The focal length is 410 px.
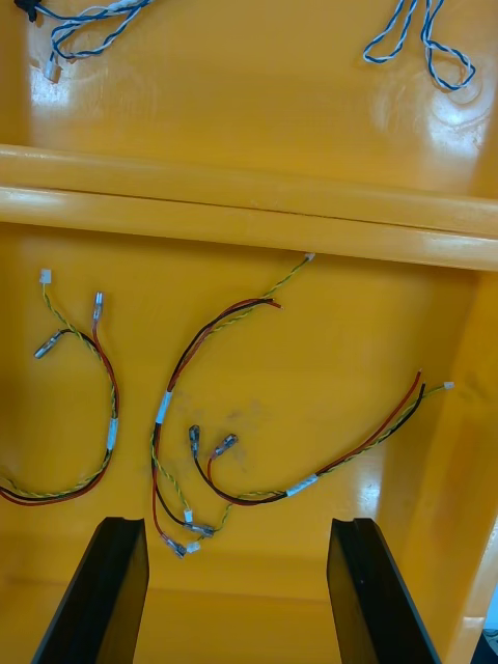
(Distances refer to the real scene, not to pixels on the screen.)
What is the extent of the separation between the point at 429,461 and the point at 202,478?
157 mm

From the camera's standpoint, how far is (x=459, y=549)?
24.5cm

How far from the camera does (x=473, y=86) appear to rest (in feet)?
0.710

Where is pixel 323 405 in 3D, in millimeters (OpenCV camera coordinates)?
(55, 48, 270)

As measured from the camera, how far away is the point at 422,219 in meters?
0.175

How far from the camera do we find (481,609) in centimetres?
23.7

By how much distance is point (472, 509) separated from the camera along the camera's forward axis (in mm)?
237

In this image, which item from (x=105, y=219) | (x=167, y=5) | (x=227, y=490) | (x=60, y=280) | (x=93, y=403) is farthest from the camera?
(x=227, y=490)

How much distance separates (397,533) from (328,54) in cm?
31.6

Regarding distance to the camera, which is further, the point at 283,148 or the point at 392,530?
the point at 392,530

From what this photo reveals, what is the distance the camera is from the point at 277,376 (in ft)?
0.862

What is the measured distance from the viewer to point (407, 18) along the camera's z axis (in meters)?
0.205

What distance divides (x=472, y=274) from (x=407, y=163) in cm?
7.8

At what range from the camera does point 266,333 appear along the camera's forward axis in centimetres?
25.5

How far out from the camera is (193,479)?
0.284 meters

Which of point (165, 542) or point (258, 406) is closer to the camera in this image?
point (258, 406)

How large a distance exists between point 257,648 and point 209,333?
0.741 ft

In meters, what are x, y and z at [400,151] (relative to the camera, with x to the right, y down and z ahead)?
(0.089, -0.100, 0.226)

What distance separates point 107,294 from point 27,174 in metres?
0.089

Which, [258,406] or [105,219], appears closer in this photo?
[105,219]

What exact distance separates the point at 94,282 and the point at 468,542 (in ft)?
0.880

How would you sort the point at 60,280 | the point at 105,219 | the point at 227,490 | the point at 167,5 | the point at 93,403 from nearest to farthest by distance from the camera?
the point at 105,219 < the point at 167,5 < the point at 60,280 < the point at 93,403 < the point at 227,490

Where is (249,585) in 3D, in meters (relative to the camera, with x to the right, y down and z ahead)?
(0.007, 0.195, 0.312)
